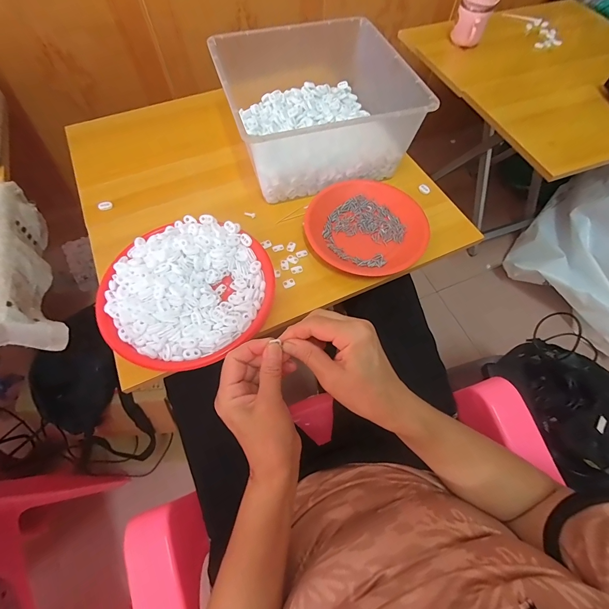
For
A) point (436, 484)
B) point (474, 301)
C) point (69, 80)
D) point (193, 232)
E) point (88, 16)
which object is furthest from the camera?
point (474, 301)

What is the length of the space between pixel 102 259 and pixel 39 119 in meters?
0.571

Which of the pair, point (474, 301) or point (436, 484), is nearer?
point (436, 484)

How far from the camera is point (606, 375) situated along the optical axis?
575mm

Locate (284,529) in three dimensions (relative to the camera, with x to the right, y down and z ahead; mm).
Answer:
(-19, 204, 289)

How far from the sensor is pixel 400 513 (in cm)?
30.5

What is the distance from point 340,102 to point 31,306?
65.6 centimetres

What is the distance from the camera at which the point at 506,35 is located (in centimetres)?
85.4

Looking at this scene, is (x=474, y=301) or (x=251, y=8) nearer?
(x=251, y=8)

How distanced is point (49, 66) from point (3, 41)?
0.247 ft

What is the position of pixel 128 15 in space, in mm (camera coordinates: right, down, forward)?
(-377, -621, 685)

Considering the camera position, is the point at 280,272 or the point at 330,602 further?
the point at 280,272

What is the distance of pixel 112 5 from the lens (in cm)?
66.3

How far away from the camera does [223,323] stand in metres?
0.430

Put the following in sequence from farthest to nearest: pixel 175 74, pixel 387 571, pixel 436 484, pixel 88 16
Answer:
1. pixel 175 74
2. pixel 88 16
3. pixel 436 484
4. pixel 387 571

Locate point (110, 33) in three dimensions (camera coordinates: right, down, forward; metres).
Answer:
(-0.422, -0.591, 0.695)

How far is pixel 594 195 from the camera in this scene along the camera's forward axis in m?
0.912

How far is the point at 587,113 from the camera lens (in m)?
0.751

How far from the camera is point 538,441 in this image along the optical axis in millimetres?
390

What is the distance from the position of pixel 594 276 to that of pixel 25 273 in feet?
4.331

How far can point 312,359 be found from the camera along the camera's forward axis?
0.965 feet

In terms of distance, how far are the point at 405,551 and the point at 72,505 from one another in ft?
2.647

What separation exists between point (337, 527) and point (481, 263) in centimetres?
101.9
